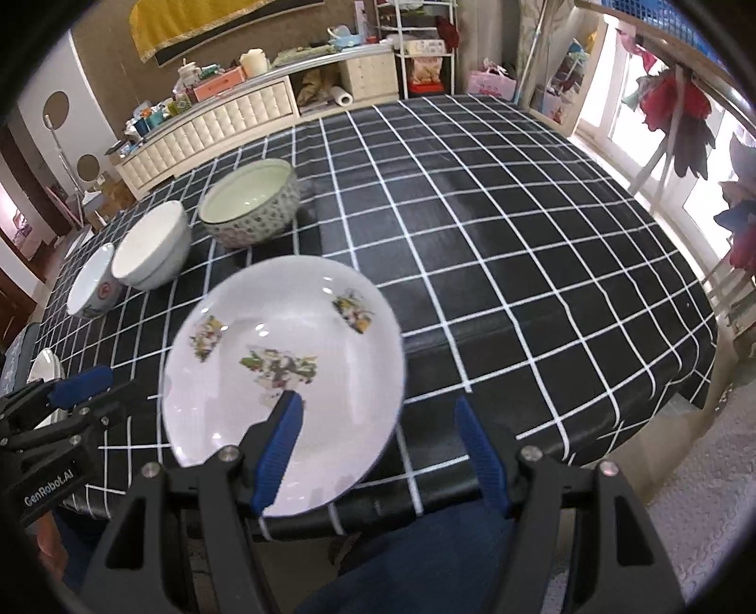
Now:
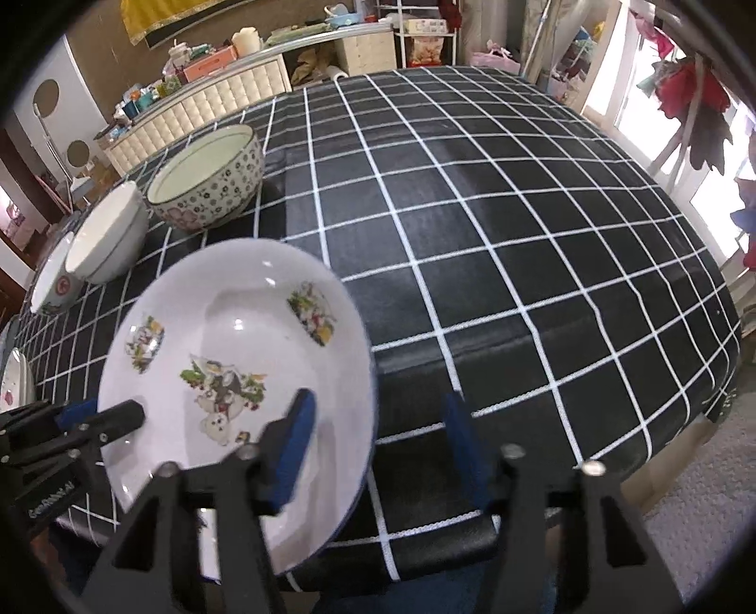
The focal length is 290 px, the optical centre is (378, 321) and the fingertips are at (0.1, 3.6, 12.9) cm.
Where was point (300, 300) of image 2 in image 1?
[343, 301]
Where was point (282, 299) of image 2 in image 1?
[327, 301]
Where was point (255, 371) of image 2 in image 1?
[308, 355]
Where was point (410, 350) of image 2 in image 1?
[423, 337]
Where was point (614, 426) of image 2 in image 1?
[585, 393]
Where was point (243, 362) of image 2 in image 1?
[296, 348]
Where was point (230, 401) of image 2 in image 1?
[287, 378]
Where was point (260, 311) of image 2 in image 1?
[309, 310]
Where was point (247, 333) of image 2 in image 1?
[298, 327]
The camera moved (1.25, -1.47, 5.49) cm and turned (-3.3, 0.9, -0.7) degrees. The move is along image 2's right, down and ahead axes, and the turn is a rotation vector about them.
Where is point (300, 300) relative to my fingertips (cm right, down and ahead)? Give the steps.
Match in image 1: (343, 301)
Lens distortion: small
Without the rotation = (343, 301) rotated by (3.3, -0.9, 0.7) degrees = (339, 284)
Shift in x = 339 - 300 = 39 px
Pixels from centre = 339 - 378 = -39 px
Depth = (focal length * move right - pixels from centre * move ahead) / shift = (290 * 1.25 - (-39) * 5.49) / 39 = (362.5 - (-214.11)) / 39 = 576.61 / 39 = 14.8 cm
Right of the camera = (x - centre x) * depth / focal length = (300 - 378) * 14.8 / 290 = -4.0 cm
Down from the camera = (y - centre y) * depth / focal length = (300 - 321) * 14.8 / 290 = -1.1 cm
Offset = (right, down, depth) - fingertips = (-4.0, -1.1, 14.8) - (0.1, 3.6, 12.9) = (-4.1, -4.7, 1.9) cm
Is that point where the fingertips would close? no
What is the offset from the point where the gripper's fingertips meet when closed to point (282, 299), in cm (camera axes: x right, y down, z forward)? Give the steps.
Match in image 1: (327, 301)
Lens distortion: too large to triangulate
Depth by eye ≈ 14.8 cm
Right of the camera ≈ -5.2 cm
Down from the camera ≈ -1.1 cm
Offset = (right, down, depth) - fingertips = (-5.2, -1.1, 14.8) - (0.1, 3.6, 12.9) = (-5.3, -4.7, 1.9) cm
Is that point where the fingertips would close? no
